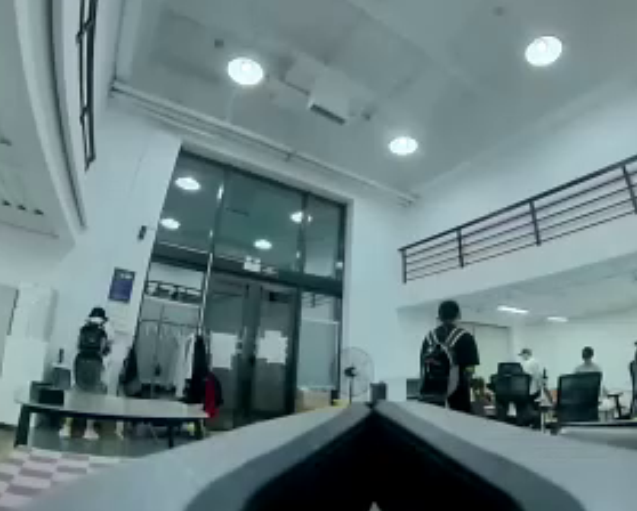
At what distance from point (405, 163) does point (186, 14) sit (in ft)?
16.088

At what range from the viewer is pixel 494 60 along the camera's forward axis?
4.398 metres

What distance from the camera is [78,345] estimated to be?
3437mm

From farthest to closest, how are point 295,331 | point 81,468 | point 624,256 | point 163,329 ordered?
point 295,331
point 163,329
point 624,256
point 81,468

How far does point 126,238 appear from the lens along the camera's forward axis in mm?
4633

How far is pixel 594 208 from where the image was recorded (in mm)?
3787

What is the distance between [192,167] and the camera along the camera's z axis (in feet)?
18.642

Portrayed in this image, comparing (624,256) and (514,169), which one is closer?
(624,256)

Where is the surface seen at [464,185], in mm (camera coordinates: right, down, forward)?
(2820, -1348, 6182)

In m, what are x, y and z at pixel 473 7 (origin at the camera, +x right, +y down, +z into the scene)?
(2.064, -3.419, 3.746)

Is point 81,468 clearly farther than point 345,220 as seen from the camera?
No

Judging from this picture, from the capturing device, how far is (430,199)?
22.627 feet

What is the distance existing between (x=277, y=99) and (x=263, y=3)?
4.961 ft

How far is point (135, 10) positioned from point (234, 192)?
3256mm

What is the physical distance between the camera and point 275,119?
241.37 inches

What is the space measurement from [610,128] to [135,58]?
7501 mm

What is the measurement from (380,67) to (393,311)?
4.521 m

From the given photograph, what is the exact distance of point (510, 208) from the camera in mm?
4893

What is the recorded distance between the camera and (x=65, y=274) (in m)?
4.092

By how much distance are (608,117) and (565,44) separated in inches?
51.20

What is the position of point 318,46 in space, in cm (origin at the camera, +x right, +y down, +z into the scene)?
(-6.0, -322.9, 479.5)

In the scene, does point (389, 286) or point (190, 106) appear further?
point (389, 286)

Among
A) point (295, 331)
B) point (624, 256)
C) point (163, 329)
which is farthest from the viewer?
point (295, 331)
